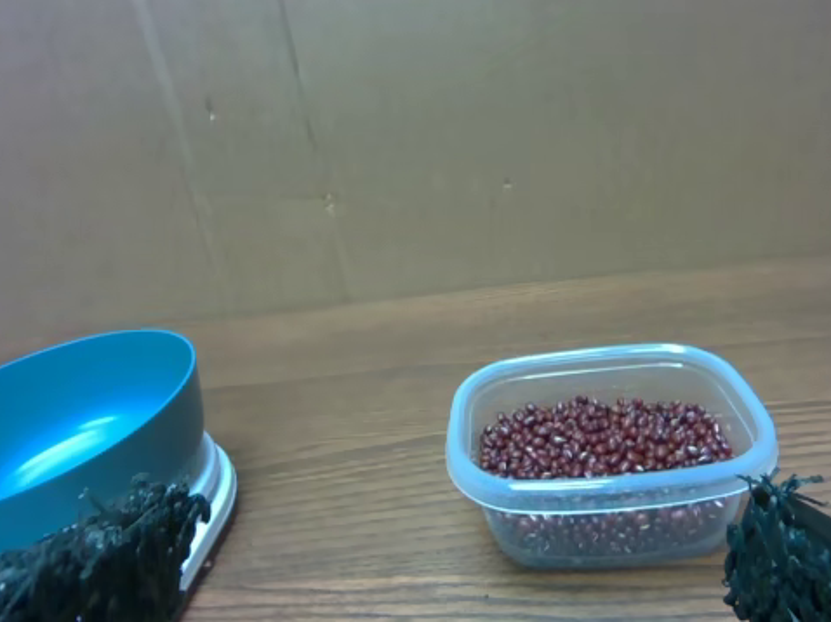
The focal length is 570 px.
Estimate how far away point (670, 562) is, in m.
0.282
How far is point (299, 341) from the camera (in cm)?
57.1
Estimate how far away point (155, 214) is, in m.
0.608
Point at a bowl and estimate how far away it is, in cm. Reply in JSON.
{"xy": [645, 518], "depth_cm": 25.4}
